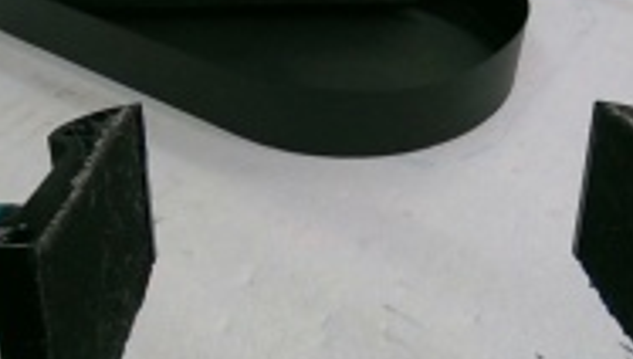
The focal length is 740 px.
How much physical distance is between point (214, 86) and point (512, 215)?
0.118m

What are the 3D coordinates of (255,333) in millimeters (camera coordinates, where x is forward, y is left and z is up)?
(212, 18, -45)

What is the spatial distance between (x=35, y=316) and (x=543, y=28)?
1.061 feet

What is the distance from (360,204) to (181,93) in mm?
89

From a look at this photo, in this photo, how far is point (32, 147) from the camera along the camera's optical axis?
279 millimetres

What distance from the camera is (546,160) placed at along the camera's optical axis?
0.277m

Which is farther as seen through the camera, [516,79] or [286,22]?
[286,22]

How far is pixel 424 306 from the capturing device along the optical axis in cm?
22.0

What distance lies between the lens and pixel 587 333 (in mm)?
213

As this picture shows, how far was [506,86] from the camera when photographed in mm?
296

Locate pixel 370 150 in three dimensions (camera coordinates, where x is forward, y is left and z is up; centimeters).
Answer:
(27.4, -2.0, 1.1)

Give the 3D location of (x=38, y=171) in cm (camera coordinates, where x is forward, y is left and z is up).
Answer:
(26.9, 10.2, 0.3)

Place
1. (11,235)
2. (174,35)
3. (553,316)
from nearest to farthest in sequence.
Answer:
(11,235) < (553,316) < (174,35)

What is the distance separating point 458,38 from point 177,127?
13.9 cm

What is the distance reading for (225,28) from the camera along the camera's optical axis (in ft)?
1.154

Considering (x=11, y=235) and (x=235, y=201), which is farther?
(x=235, y=201)

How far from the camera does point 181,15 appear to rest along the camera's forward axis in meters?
0.361

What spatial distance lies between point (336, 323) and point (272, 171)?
2.94 inches

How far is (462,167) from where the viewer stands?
0.893 feet

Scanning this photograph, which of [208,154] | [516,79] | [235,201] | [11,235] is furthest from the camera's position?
[516,79]

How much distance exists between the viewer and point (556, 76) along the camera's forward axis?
1.065ft

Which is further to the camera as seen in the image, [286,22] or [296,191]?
[286,22]

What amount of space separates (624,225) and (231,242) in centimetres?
15.4
